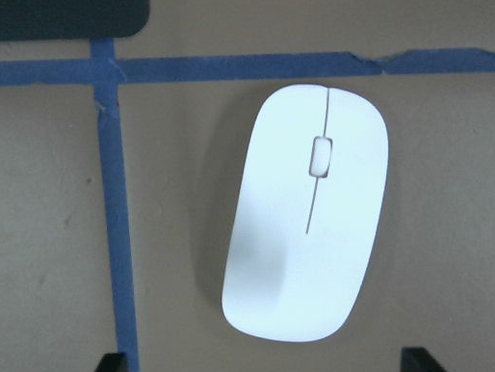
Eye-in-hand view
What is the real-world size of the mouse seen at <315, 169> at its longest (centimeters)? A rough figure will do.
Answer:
About 11 centimeters, I think.
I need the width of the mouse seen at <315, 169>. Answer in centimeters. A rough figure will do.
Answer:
I'd estimate 6 centimeters.
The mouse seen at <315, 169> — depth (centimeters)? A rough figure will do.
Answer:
About 17 centimeters from the camera.
